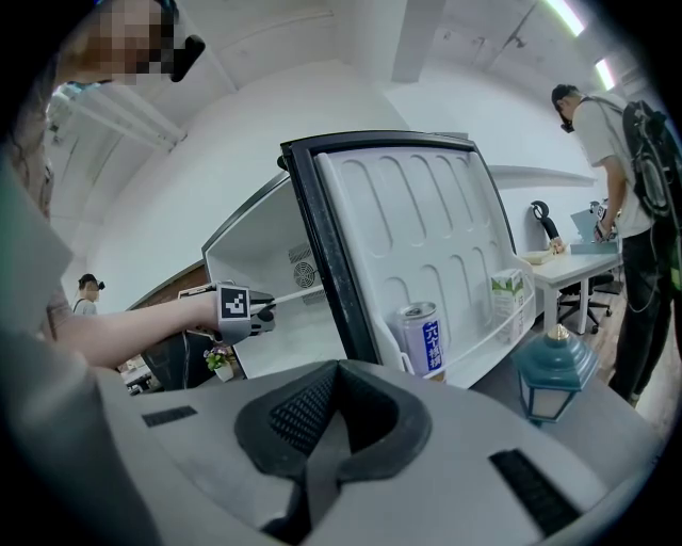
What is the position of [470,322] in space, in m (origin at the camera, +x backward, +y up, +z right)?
(-0.229, -0.077, 0.225)

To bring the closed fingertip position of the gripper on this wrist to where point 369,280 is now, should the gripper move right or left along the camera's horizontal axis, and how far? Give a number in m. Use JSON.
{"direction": "right", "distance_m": 0.041}

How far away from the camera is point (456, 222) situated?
0.743 feet

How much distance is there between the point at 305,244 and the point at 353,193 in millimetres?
317

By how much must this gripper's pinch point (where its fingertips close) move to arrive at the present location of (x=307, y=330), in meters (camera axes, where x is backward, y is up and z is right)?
(-0.427, -0.126, -0.107)

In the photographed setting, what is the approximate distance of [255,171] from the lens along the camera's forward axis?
2.890ft

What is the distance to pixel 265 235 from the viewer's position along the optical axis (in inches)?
16.37

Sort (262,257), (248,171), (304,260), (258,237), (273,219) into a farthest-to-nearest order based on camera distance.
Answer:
(248,171) > (262,257) > (304,260) > (258,237) > (273,219)

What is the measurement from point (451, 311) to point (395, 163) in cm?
24.8

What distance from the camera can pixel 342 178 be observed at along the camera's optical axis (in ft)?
0.651

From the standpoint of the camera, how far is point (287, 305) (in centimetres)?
55.8

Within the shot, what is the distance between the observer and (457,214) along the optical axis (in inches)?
8.95

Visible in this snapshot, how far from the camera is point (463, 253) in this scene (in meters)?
0.227

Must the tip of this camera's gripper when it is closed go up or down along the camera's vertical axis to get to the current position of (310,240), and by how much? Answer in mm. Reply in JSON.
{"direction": "up", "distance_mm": 99}

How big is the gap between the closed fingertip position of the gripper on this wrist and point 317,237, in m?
0.130

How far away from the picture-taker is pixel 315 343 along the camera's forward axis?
20.59 inches

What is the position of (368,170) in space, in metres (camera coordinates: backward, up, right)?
(-0.205, 0.156, 0.040)

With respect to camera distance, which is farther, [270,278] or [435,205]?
[270,278]

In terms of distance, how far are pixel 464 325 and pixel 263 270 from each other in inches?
23.88

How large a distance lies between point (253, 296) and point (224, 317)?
0.401 feet

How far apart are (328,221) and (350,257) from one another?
0.051 metres

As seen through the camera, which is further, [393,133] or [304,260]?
[304,260]

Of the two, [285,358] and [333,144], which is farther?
[285,358]

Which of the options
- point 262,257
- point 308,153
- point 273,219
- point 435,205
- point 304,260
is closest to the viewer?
point 308,153

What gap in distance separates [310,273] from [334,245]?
0.317 metres

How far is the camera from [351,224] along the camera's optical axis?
0.190 meters

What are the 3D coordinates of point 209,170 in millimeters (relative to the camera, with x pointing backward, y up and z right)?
(-898, 835, -1012)
